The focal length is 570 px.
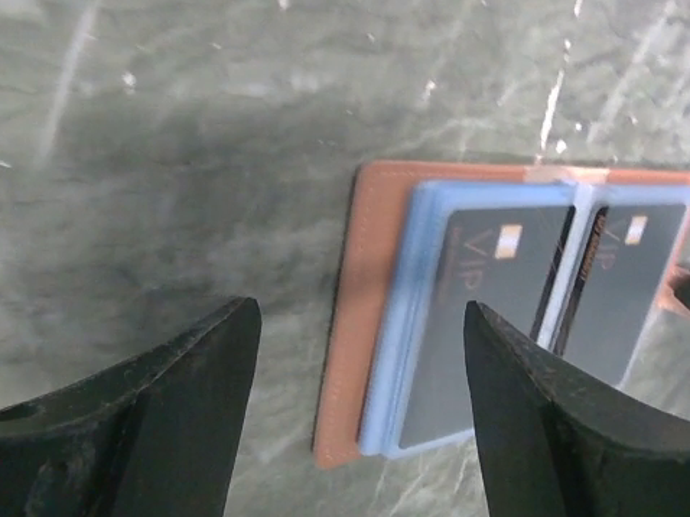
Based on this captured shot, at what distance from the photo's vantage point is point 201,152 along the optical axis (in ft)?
0.43

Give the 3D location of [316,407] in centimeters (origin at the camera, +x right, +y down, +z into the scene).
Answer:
(-0.9, 4.7, 18.2)

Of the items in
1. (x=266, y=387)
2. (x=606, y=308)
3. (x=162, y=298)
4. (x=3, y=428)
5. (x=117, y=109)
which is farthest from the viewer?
(x=606, y=308)

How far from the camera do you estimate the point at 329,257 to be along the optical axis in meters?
0.16

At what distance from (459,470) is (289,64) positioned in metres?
0.18

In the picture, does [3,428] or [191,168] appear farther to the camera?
[191,168]

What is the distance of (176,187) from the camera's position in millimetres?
133

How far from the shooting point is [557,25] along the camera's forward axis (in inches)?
6.39

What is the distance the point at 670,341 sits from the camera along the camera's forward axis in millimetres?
274

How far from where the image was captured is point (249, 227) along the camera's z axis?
0.15m

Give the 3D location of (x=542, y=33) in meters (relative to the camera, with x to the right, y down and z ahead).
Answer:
(0.058, -0.066, 0.161)

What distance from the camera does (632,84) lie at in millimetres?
187

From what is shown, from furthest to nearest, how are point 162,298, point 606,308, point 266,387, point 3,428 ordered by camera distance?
point 606,308 > point 266,387 > point 162,298 > point 3,428

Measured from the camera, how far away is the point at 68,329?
13.6cm

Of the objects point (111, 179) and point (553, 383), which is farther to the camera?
point (111, 179)

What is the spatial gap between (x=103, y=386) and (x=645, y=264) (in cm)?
19.9

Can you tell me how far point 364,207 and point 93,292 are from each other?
0.229 ft

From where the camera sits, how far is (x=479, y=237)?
16.5 centimetres

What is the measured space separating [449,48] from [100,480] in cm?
12.9

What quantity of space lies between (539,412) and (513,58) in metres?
0.12

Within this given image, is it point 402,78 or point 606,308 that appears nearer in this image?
point 402,78

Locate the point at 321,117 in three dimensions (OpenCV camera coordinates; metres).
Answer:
(-0.006, -0.035, 0.142)

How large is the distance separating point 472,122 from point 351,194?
4.3cm
